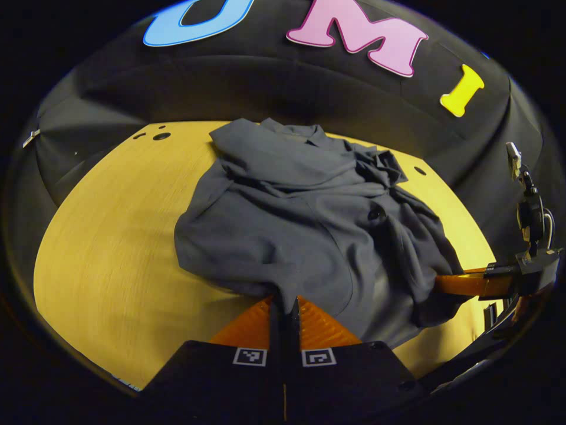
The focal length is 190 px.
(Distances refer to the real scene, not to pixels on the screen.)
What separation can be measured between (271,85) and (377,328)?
58.5 cm

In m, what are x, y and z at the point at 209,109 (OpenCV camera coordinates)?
(-0.220, -0.350, 0.457)

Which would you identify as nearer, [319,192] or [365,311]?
[365,311]

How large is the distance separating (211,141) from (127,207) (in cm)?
25.9

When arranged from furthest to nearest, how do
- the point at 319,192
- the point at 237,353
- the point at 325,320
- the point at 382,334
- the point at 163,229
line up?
the point at 319,192 → the point at 163,229 → the point at 382,334 → the point at 325,320 → the point at 237,353

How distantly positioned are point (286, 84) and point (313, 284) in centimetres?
50.9

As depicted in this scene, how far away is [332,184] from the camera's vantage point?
0.29m

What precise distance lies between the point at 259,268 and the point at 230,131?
11.56 inches

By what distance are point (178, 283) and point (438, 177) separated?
811 mm

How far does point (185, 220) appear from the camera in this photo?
0.21 metres

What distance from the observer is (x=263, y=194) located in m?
0.26

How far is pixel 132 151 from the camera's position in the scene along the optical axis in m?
0.35

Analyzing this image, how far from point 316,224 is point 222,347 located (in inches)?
7.47

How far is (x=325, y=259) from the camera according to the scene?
20.2 cm

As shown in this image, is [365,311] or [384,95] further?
[384,95]

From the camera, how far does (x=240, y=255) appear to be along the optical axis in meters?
0.19

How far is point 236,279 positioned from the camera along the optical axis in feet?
0.53

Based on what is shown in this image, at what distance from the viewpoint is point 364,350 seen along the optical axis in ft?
0.19

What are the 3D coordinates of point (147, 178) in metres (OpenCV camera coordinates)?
(-0.251, -0.073, 0.280)

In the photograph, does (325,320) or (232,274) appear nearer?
(325,320)

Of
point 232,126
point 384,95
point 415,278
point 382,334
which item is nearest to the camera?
point 382,334

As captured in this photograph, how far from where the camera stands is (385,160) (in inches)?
14.04

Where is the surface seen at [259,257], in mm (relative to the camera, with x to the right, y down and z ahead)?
(-25, 53, 193)
